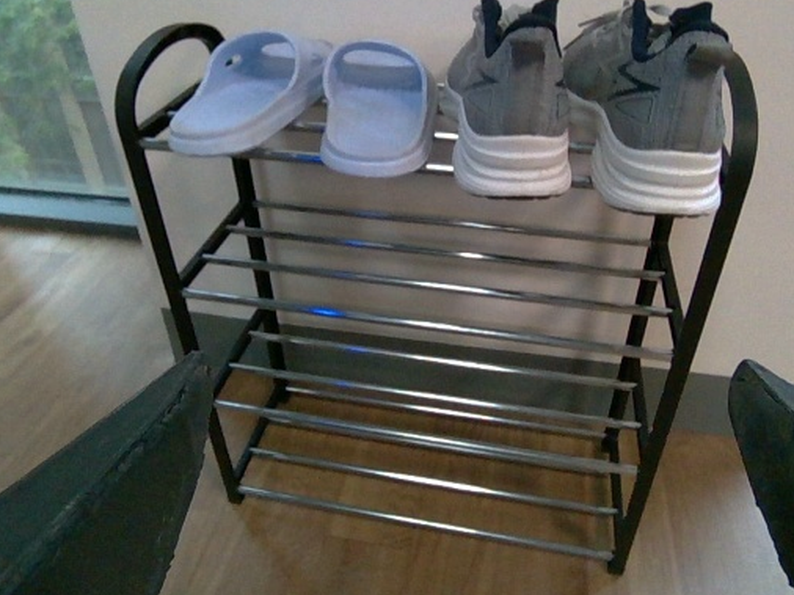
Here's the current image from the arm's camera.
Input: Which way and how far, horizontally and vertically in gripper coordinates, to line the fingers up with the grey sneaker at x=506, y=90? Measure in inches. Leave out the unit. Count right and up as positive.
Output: [1.8, -2.1]
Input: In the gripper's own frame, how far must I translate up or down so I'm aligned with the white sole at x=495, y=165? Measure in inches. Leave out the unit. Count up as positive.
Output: -4.1
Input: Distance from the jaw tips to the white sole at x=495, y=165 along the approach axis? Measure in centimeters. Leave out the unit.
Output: 31.8
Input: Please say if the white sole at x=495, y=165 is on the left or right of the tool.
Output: right
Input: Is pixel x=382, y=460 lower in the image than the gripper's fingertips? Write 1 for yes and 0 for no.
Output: 1
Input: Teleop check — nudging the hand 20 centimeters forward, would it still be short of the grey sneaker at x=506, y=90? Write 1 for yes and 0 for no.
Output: 1
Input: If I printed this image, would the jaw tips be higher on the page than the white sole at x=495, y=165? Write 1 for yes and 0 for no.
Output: 0
